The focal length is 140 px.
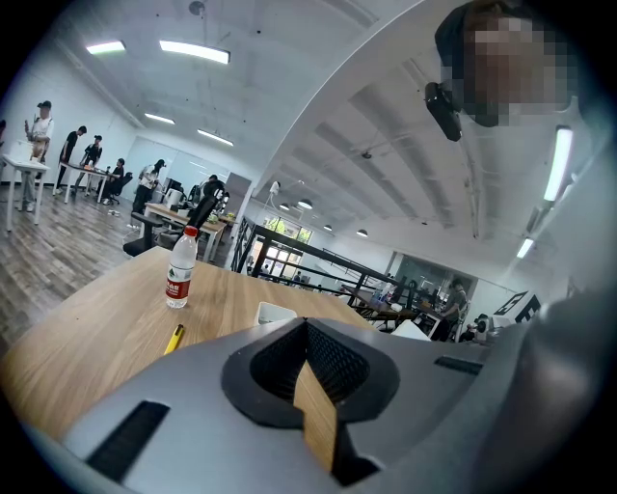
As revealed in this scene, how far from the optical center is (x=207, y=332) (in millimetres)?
291

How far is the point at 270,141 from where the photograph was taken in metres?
3.674

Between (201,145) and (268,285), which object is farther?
(201,145)

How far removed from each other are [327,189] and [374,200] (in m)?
1.783

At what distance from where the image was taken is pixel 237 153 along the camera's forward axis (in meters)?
4.418

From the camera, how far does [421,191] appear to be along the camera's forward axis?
3.286 meters

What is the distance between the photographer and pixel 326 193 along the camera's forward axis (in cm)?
554.2

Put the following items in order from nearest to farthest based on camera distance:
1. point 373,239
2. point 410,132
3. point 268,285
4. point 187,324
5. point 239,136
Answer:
point 187,324 < point 268,285 < point 410,132 < point 239,136 < point 373,239

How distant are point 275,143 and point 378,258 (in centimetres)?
560.7

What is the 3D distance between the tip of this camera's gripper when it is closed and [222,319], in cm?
38.4

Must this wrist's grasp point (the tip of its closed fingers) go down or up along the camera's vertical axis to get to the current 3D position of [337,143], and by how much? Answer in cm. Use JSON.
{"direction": "up", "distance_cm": 257.5}

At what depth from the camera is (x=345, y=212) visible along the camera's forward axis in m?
6.212

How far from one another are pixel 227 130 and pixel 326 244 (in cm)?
552.4

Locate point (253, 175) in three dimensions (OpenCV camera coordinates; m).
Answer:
(-1.989, -2.720, 4.993)

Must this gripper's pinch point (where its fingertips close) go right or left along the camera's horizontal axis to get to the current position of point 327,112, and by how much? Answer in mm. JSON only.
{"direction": "right", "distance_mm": 191}

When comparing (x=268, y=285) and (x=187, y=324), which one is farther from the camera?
(x=268, y=285)

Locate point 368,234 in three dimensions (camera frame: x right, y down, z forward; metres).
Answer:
(2.684, -0.517, 5.903)

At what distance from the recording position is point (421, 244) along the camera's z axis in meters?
4.615

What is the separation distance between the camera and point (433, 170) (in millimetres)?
2394

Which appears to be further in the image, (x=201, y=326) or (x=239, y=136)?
(x=239, y=136)

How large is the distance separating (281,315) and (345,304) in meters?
0.658

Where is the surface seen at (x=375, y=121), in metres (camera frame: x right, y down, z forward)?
(1.249, -2.263, 1.975)

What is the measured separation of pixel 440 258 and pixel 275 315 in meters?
6.052

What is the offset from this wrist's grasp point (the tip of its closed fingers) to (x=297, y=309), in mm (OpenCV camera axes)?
(-46, 230, 520)

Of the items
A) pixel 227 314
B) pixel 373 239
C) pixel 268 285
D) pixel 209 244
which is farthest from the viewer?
pixel 373 239

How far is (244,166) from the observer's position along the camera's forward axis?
15.591ft

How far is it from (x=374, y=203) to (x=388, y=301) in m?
4.421
